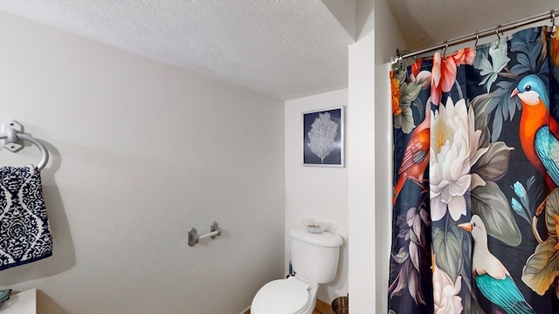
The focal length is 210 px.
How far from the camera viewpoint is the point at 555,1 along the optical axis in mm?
951

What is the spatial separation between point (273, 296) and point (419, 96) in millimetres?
1557

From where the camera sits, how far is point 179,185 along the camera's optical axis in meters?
1.40

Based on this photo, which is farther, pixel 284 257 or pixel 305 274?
pixel 284 257

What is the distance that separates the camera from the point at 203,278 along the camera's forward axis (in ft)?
5.03

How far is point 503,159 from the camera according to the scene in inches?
31.0

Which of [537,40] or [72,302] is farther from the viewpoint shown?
[72,302]

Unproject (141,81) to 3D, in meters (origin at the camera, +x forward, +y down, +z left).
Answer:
(1.24, -0.44, 0.81)

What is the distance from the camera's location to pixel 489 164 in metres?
0.81

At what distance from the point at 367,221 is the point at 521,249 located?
1.65 feet

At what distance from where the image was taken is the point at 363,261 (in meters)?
0.99

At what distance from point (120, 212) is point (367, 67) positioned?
148cm

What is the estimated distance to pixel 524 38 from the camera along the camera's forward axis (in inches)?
30.0

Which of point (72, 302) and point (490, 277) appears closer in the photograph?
point (490, 277)

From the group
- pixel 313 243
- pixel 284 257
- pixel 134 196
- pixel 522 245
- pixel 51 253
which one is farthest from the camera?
pixel 284 257

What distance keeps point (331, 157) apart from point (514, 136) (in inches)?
47.0

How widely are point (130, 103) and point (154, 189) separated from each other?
52 cm

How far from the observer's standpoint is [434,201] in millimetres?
882

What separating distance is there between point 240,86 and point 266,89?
0.74 feet

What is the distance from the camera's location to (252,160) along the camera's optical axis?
187cm

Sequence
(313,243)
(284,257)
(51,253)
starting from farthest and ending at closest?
1. (284,257)
2. (313,243)
3. (51,253)

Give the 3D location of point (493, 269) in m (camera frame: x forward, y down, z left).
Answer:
(0.78, 0.42, -0.80)

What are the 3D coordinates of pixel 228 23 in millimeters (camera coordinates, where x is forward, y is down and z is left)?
(915, -584, 222)
